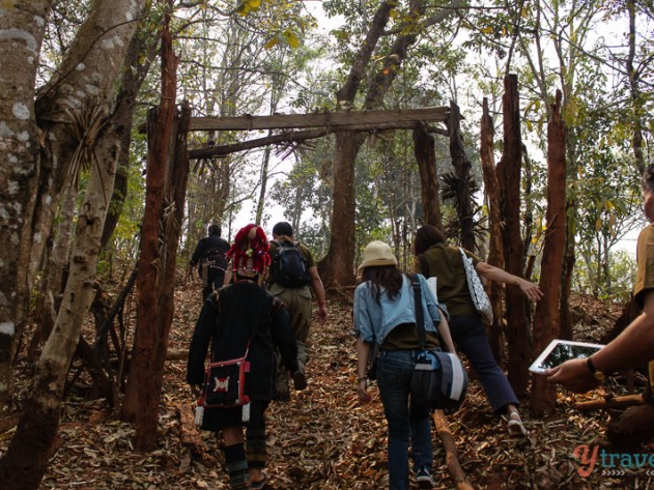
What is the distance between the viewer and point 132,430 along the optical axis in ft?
18.2

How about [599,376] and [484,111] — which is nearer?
[599,376]

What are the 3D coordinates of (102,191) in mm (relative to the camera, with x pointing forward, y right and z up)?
(4213, -1710, 410)

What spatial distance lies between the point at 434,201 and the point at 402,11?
3247mm

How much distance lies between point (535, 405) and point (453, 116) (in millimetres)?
4146

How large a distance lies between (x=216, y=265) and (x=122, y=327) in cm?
347

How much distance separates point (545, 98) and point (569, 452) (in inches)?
209

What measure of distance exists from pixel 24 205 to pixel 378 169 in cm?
1642

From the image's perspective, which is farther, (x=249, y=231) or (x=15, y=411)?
(x=15, y=411)

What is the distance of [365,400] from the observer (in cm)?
435

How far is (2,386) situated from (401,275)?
110 inches

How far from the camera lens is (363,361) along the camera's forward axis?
4.31 m

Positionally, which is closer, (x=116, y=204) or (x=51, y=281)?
(x=51, y=281)

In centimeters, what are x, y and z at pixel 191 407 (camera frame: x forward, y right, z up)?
(623, -152, -182)

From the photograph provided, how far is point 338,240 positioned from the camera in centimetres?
1325

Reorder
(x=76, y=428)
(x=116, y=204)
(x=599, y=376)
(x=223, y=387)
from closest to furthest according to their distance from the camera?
1. (x=599, y=376)
2. (x=223, y=387)
3. (x=76, y=428)
4. (x=116, y=204)

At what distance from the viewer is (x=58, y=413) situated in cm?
395

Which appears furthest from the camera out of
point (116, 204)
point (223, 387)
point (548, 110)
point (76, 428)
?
point (116, 204)

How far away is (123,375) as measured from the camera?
6.42 meters

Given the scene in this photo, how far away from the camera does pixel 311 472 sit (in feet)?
16.8

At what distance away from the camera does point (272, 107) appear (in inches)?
997

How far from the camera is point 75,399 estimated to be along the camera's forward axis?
6.18 m

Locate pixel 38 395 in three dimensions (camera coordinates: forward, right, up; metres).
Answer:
(3.87, -2.02, -1.05)
